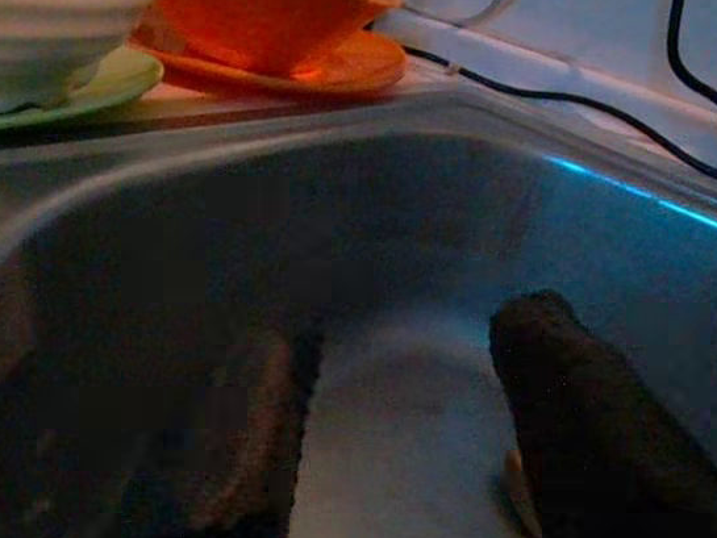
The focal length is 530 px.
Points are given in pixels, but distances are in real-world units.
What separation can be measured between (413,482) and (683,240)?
227 mm

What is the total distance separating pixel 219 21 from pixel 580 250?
27.3 centimetres

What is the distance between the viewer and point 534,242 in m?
0.371

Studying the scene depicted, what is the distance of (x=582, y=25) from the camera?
409mm

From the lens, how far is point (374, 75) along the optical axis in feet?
1.163

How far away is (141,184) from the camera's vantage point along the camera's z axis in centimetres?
20.9

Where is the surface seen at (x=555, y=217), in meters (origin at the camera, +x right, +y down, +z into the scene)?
(0.137, -0.036, 0.360)

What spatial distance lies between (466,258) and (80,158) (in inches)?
10.38

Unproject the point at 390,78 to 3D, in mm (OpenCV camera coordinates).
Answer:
(22, -131, 361)

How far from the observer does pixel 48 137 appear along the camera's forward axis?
205mm

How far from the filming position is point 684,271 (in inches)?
12.78

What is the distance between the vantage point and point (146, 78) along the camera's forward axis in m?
0.243

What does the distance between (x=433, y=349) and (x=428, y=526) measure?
13.5 cm

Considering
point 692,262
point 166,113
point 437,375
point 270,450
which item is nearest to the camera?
point 270,450

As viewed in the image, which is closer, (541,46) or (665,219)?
(665,219)

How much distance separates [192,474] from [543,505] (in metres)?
0.045

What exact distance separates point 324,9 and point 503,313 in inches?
10.06

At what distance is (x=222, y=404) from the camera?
0.068 meters

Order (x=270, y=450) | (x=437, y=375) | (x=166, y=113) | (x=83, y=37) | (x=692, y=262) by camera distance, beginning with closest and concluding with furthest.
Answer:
1. (x=270, y=450)
2. (x=83, y=37)
3. (x=166, y=113)
4. (x=692, y=262)
5. (x=437, y=375)

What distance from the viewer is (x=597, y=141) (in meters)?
0.378

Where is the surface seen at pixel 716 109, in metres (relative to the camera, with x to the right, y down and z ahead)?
(0.250, -0.111, 0.359)

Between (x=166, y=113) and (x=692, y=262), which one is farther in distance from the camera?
(x=692, y=262)

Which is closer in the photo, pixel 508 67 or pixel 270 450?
pixel 270 450
